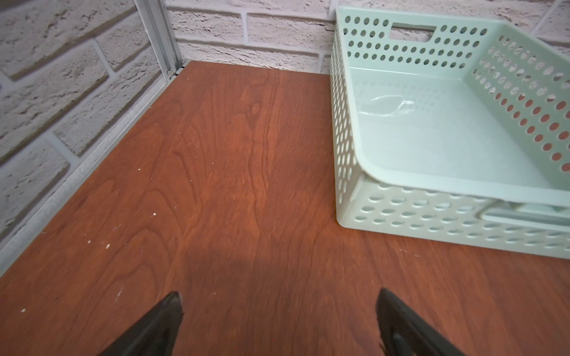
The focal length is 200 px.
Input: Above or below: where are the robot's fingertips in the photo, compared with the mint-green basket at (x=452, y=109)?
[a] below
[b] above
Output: a
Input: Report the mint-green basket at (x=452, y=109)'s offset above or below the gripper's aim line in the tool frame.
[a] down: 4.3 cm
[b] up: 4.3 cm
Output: b
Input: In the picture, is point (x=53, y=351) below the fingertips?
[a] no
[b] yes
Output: b
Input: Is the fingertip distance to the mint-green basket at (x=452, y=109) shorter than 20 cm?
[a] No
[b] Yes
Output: a
